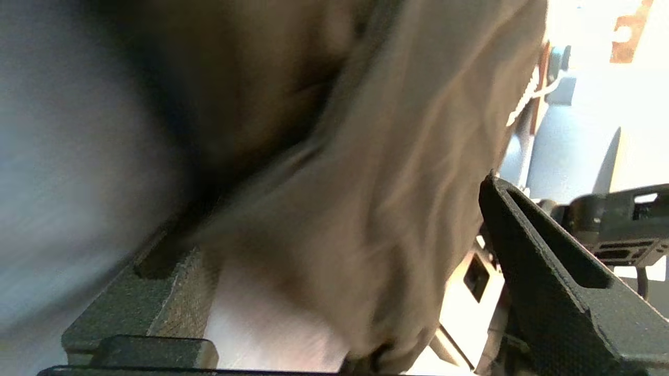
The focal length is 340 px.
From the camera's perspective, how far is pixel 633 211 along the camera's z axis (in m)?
0.349

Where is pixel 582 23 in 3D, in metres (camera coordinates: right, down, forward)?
(0.575, -0.401, 0.772)

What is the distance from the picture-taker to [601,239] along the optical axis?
1.166ft

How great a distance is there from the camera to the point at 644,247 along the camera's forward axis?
0.335 meters

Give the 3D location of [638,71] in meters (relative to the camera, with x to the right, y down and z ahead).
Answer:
(0.808, -0.331, 0.886)

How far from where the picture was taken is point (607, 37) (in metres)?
0.854

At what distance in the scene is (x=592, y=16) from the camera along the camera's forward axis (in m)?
0.781

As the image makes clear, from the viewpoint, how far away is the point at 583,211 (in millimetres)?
387

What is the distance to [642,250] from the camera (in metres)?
0.338

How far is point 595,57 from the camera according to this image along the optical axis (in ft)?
2.892

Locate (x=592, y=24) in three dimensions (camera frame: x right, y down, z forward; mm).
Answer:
(613, -409, 791)

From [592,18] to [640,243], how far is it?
710 mm

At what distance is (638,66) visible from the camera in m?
0.882
